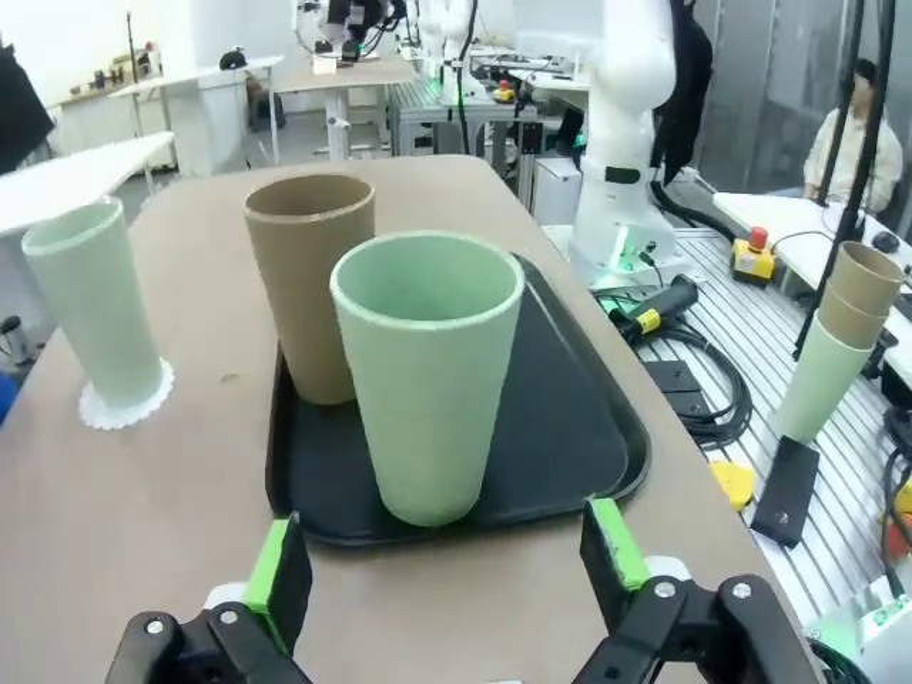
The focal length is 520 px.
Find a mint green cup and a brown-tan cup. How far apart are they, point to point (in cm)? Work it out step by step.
Mint green cup: pixel (77, 252), depth ≈ 27.5 cm
Brown-tan cup: pixel (305, 220), depth ≈ 27.3 cm
Difference across the image ≈ 16.8 cm
Depth difference = 27.5 - 27.3 = 0.2 cm
Distance = √(difference across the image² + depth difference²) = √(16.8² + 0.2²) = 16.8 cm
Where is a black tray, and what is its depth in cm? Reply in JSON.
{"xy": [572, 442], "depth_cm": 35.4}
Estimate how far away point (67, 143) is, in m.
2.94
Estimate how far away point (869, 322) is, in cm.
42.3
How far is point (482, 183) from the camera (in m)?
0.76
